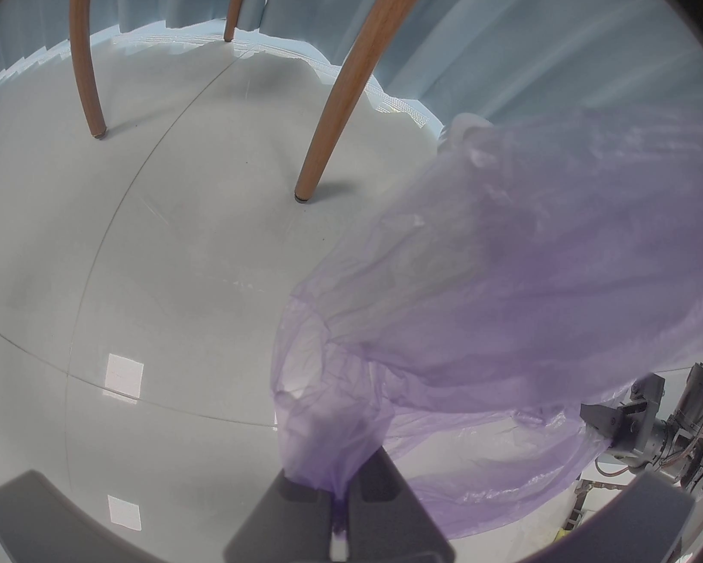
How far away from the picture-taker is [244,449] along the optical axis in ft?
0.672

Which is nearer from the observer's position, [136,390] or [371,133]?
[136,390]

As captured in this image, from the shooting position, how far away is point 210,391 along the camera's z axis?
0.208 m

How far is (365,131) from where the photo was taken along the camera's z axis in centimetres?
43.9

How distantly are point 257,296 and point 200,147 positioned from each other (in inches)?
10.08

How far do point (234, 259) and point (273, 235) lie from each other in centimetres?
6.2

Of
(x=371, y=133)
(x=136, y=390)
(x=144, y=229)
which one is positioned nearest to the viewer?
(x=136, y=390)

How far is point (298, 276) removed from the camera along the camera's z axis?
29.3 centimetres

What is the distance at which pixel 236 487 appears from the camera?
0.184 metres

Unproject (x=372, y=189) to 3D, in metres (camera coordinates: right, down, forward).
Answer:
(0.040, -0.169, 0.396)

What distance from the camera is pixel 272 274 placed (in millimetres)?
278

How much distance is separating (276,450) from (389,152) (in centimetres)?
56.7

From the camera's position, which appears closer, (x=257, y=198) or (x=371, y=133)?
(x=257, y=198)

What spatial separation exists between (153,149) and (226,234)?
19.9 cm

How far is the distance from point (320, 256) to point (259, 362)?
0.167 meters

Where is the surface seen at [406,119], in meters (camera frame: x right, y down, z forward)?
(0.155, -0.445, 0.534)

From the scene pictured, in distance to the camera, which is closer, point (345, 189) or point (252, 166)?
point (252, 166)

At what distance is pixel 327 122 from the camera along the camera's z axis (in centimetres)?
20.5

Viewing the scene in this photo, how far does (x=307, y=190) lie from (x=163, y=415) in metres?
0.340

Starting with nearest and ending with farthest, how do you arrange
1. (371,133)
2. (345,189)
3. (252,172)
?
(252,172) < (345,189) < (371,133)

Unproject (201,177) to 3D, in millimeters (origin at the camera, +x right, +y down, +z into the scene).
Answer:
(-211, -154, 263)

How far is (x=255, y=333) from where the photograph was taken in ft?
0.823

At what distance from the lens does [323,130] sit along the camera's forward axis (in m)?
0.215
